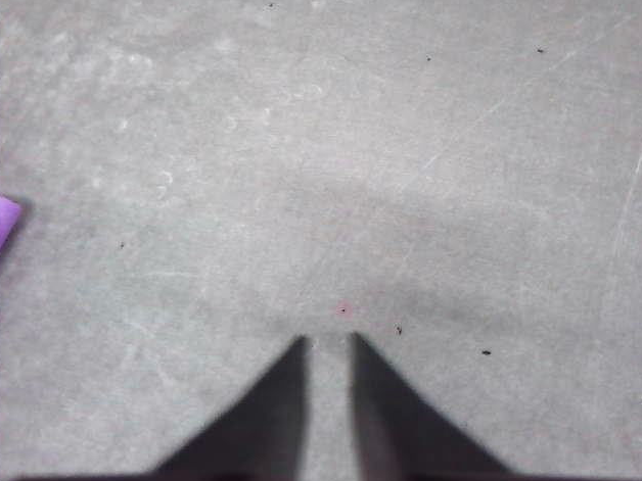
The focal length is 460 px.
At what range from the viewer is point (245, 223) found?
324mm

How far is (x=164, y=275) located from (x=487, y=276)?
0.700 ft

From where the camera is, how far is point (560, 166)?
0.33m

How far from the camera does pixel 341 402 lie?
0.28 m

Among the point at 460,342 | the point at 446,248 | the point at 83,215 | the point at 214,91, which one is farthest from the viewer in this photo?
the point at 214,91

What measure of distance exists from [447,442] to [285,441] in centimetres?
2.8

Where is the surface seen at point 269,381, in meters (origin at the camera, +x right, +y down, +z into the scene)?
(-0.011, 0.030, 0.097)

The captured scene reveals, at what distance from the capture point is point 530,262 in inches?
11.86

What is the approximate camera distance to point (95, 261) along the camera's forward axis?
31.9 cm

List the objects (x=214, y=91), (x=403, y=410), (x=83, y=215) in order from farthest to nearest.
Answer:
1. (x=214, y=91)
2. (x=83, y=215)
3. (x=403, y=410)

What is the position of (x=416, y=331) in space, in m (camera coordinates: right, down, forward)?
(0.060, 0.057, 0.289)

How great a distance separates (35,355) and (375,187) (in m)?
0.25

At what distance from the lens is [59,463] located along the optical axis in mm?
271

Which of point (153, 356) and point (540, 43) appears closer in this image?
point (153, 356)

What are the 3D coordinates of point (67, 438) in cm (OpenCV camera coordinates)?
(-14.9, 11.7, 27.6)

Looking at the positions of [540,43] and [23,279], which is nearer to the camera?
[23,279]

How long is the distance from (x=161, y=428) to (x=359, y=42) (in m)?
0.32

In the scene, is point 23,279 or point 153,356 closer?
point 153,356

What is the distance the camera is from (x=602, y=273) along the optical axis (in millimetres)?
296

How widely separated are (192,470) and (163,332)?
246 millimetres

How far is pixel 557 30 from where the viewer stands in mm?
374

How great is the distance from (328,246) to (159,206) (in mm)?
124

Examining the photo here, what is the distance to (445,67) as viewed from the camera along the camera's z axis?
366 millimetres
